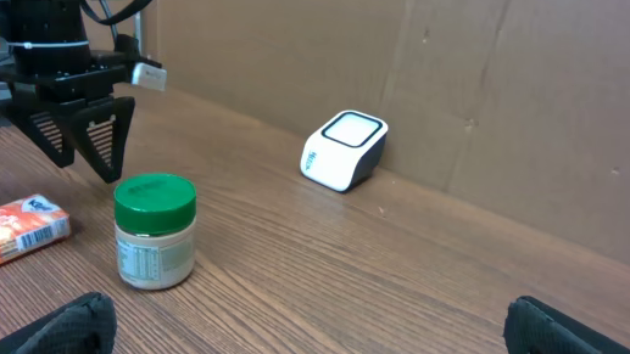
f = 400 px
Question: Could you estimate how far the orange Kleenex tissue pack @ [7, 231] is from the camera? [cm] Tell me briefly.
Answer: The depth of the orange Kleenex tissue pack @ [7, 231] is 35.2 centimetres.

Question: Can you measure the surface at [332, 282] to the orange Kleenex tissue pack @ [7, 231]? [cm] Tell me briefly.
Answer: The distance from the surface at [332, 282] to the orange Kleenex tissue pack @ [7, 231] is 29.9 centimetres.

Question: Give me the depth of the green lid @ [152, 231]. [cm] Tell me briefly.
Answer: The camera sees the green lid @ [152, 231] at a depth of 32.0 centimetres.

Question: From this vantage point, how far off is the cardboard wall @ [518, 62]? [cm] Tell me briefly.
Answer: In this image, the depth of the cardboard wall @ [518, 62] is roughly 52.9 centimetres.

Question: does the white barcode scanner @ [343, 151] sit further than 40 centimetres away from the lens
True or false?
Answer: True.

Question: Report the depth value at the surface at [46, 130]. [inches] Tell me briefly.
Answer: The depth of the surface at [46, 130] is 14.5 inches.

